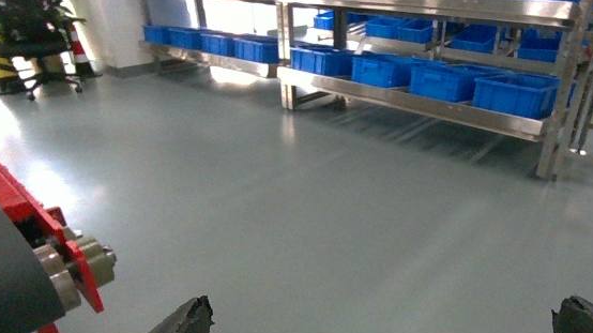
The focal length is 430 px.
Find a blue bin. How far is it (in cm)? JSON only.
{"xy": [520, 95], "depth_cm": 220.3}
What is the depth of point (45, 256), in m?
0.497
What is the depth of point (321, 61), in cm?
290.4
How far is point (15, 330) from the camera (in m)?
0.463
